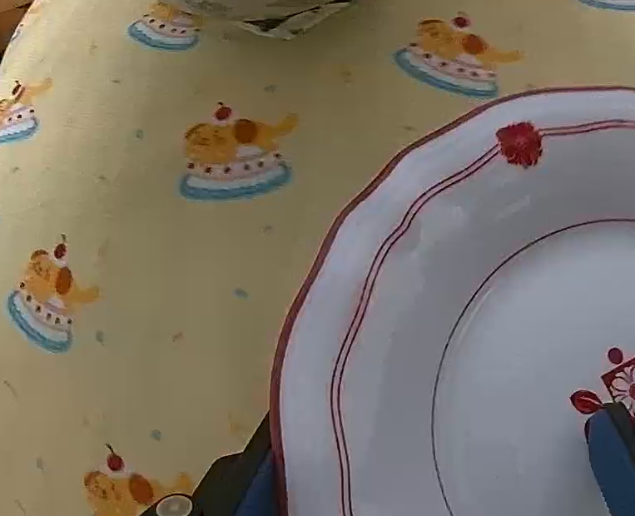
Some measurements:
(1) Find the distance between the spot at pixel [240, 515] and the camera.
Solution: approximately 80 millimetres
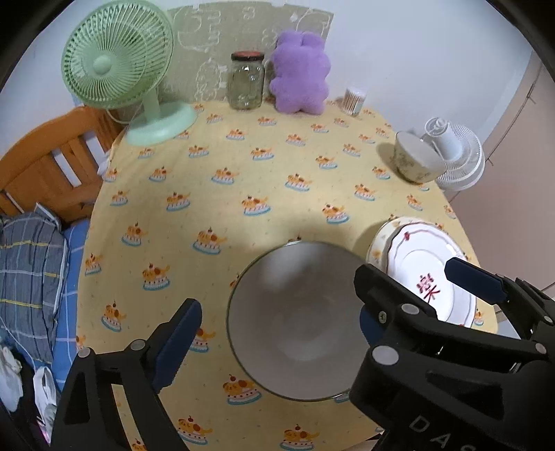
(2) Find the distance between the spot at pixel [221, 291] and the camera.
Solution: approximately 233 millimetres
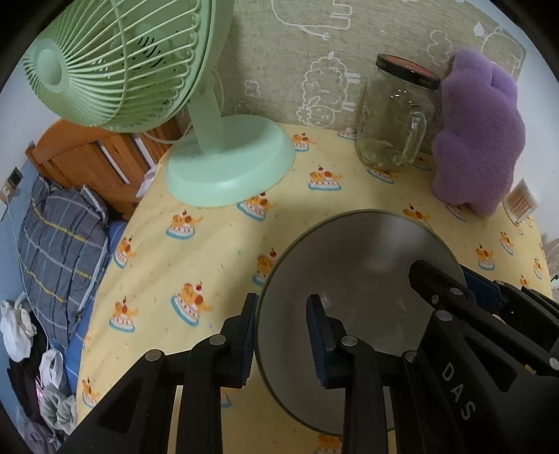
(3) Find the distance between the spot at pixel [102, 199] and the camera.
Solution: approximately 570 millimetres
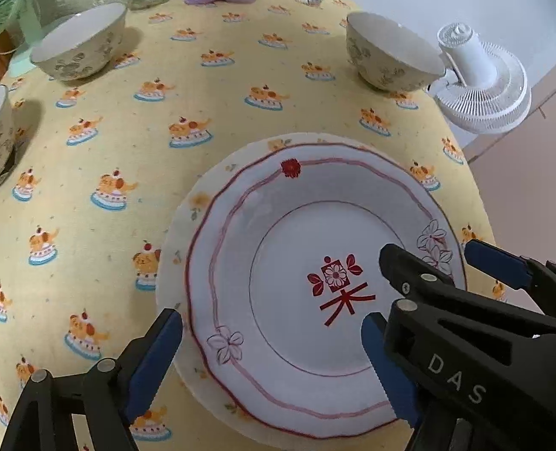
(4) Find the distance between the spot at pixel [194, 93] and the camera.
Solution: approximately 225 millimetres
